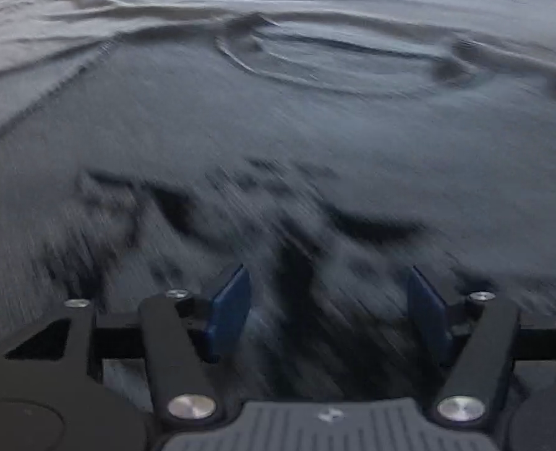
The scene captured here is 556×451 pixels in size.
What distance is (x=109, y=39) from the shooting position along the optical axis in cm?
33.4

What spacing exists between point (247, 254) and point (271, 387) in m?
0.06

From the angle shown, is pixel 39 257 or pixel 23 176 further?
pixel 23 176

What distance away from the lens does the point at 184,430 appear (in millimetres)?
60

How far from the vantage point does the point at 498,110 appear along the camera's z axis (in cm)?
22.9

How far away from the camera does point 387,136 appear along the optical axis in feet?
0.72

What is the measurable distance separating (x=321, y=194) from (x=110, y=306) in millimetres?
98

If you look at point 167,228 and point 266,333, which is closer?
point 266,333

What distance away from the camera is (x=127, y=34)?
335 millimetres

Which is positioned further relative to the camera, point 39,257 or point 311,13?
point 311,13

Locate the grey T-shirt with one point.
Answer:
(261, 243)

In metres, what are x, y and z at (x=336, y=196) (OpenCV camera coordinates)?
(0.025, -0.012, 0.193)

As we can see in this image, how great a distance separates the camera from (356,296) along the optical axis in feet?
0.52

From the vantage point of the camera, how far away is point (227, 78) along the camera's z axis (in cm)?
27.1

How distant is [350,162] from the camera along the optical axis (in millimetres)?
207

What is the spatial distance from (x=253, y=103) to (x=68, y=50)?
0.19m

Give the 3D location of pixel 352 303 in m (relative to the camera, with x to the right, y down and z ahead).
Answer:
(0.025, 0.027, 0.155)

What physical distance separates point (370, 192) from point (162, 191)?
3.61 inches
